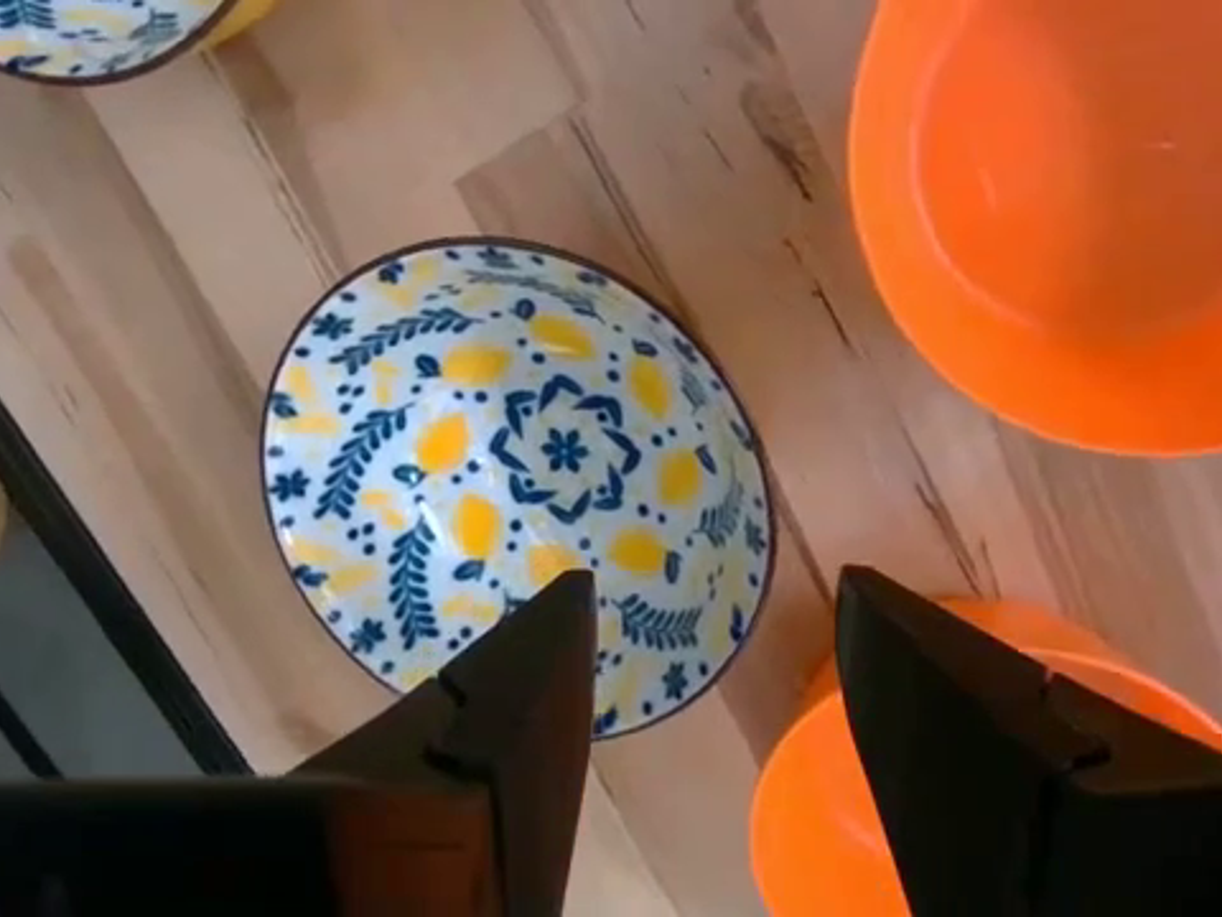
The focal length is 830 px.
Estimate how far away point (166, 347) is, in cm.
25.7
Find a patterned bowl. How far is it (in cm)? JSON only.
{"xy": [510, 441], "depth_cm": 23.0}
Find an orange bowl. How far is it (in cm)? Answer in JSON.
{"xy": [1149, 177], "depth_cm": 18.2}
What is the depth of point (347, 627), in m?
0.21
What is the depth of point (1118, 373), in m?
0.18
